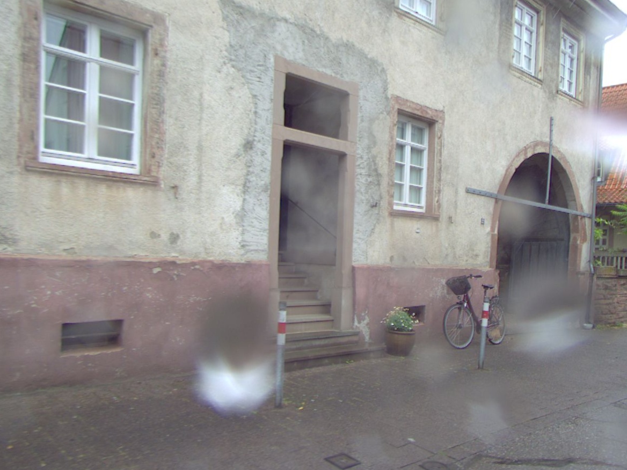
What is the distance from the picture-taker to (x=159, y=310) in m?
5.57

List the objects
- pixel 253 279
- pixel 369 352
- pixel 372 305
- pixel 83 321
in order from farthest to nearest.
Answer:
pixel 372 305 → pixel 369 352 → pixel 253 279 → pixel 83 321

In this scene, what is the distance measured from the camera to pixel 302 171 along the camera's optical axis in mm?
8741

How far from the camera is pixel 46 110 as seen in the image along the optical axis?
5.41 m

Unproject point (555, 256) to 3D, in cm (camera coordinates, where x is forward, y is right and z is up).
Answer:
(1286, 589, -52)

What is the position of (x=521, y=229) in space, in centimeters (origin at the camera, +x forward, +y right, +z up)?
(1355, 532, 13)

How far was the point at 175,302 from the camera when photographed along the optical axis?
564 centimetres

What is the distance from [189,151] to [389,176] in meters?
3.39

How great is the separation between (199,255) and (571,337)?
7.69m

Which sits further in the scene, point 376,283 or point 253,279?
point 376,283

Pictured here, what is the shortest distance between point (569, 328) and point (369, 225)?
6.43 metres

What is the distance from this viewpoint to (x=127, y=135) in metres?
5.62

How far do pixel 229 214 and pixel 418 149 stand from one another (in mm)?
4058

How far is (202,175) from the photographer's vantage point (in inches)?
236

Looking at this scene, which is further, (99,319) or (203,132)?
(203,132)

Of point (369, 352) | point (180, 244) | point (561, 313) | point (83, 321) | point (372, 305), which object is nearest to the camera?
point (83, 321)

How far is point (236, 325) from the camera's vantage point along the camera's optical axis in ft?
19.0

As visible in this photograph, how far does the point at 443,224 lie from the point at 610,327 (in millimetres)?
6154

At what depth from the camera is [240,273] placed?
6153 mm

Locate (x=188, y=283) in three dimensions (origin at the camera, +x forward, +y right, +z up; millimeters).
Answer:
(5744, -1358, -508)

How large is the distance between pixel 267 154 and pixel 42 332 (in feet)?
10.3

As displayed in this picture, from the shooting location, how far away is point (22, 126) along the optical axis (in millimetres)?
4745

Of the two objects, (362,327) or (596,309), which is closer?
(362,327)
